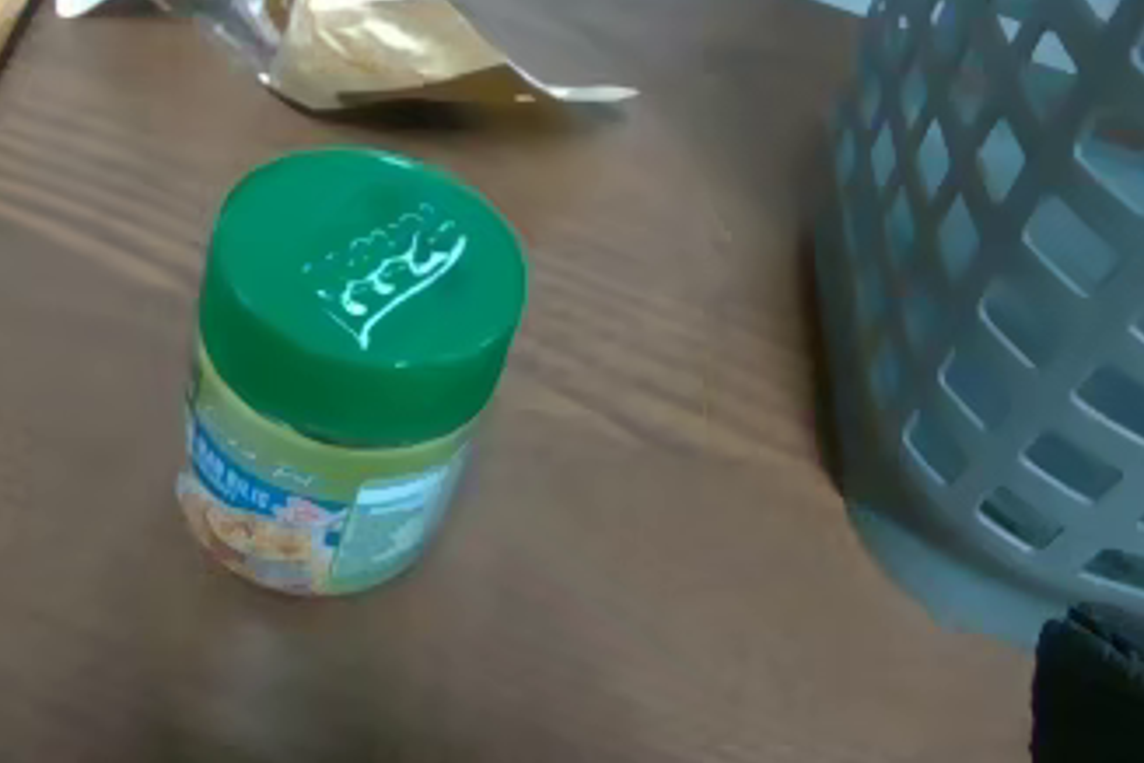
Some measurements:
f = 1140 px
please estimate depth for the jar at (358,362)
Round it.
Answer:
21 centimeters
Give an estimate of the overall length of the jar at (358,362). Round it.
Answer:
10 centimeters
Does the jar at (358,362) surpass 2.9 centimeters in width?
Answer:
yep
